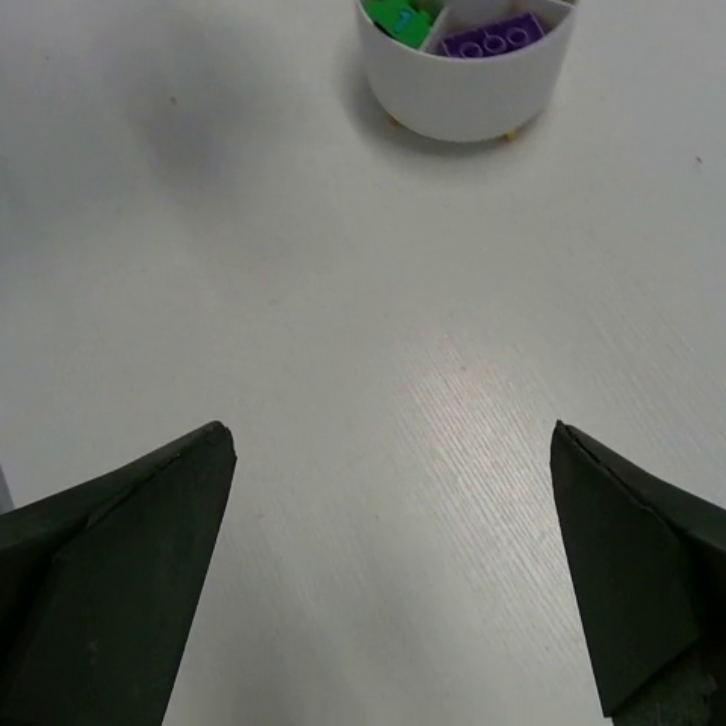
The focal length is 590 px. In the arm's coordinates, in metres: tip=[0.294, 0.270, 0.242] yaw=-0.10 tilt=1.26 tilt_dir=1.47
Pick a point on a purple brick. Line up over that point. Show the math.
Purple brick: pixel (504, 37)
Going straight down, the gripper lands at: (407, 535)
Gap right in the picture ≈ 0.061 m
Gap up in the picture ≈ 0.308 m
Picture right, in the arm's axes = (cos(yaw), sin(yaw)) = (cos(-0.10), sin(-0.10)) = (0.995, -0.100)
Picture up, in the arm's axes = (-sin(yaw), cos(yaw)) = (0.100, 0.995)
Move = gap right · picture right + gap up · picture up = 0.061 · (0.995, -0.100) + 0.308 · (0.100, 0.995) = (0.091, 0.300) m
Target = tip + move = (0.294, 0.270) + (0.091, 0.300) = (0.385, 0.570) m
Length of the move = √(0.091² + 0.300²) = 0.313 m
Lined up to begin with (within 0.02 m)? 0.313 ≥ 0.02, so no
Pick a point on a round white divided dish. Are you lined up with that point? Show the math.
Round white divided dish: pixel (478, 97)
Going straight down, the gripper lands at: (407, 535)
Gap right in the picture ≈ 0.044 m
Gap up in the picture ≈ 0.269 m
Picture right, in the arm's axes = (cos(yaw), sin(yaw)) = (cos(-0.10), sin(-0.10)) = (0.995, -0.100)
Picture up, in the arm's axes = (-sin(yaw), cos(yaw)) = (0.100, 0.995)
Move = gap right · picture right + gap up · picture up = 0.044 · (0.995, -0.100) + 0.269 · (0.100, 0.995) = (0.071, 0.263) m
Target = tip + move = (0.294, 0.270) + (0.071, 0.263) = (0.365, 0.533) m
Length of the move = √(0.071² + 0.263²) = 0.272 m
Lined up (within 0.02 m)? 0.272 ≥ 0.02, so no
